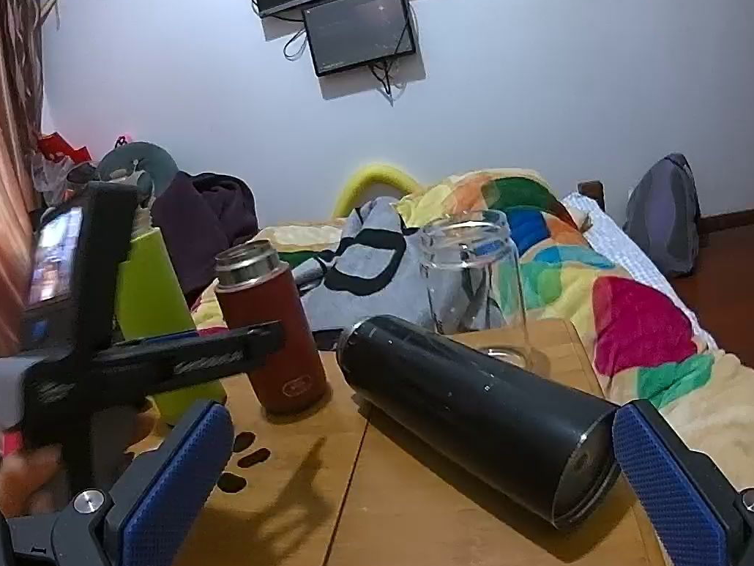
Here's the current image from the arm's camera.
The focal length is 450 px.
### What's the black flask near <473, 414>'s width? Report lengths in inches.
2.4 inches

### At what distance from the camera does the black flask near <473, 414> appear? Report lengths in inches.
8.3 inches

